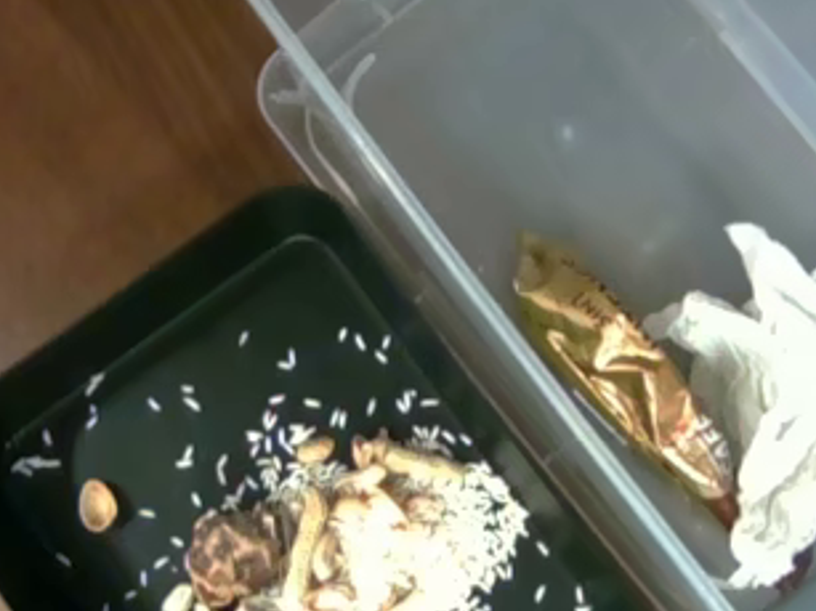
Input: Let me know the length of the foil wrapper. Roughly is fine. Don't use digits.
Output: eleven centimetres
